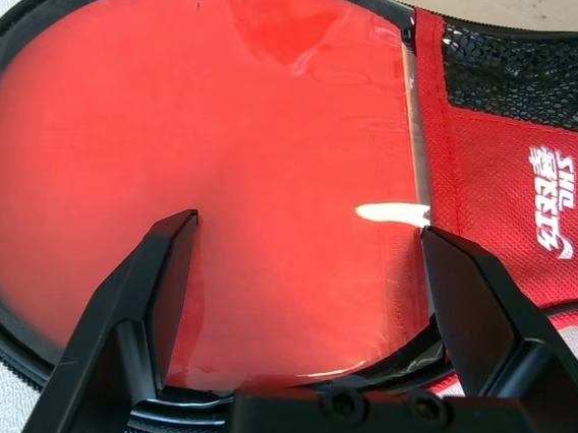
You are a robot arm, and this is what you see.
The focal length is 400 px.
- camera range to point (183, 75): 15.4 centimeters
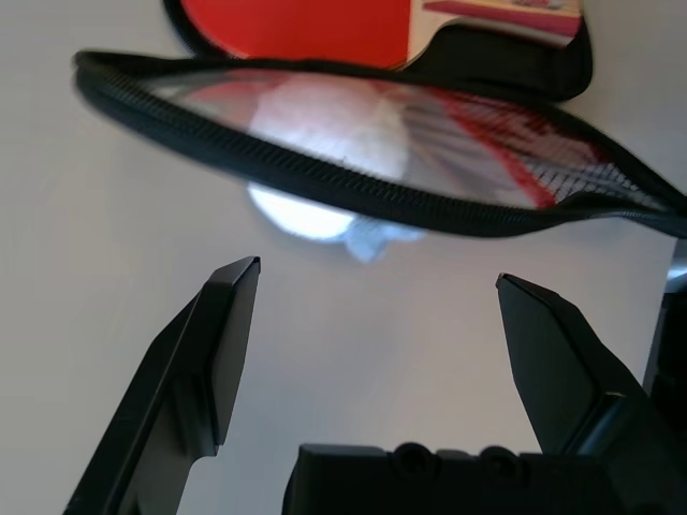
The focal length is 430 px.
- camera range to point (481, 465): 6.0 centimeters
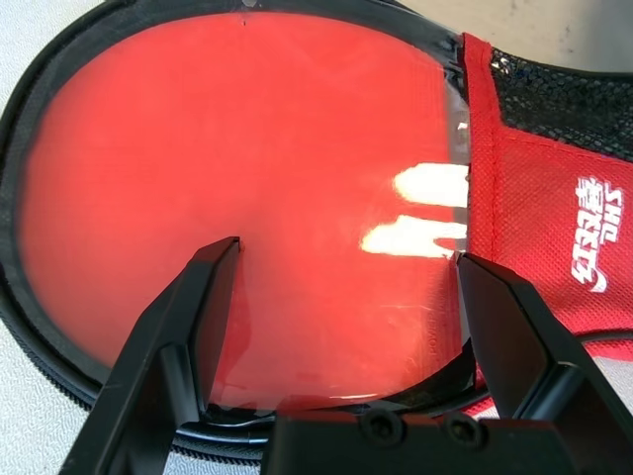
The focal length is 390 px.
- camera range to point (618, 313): 12.4 centimeters
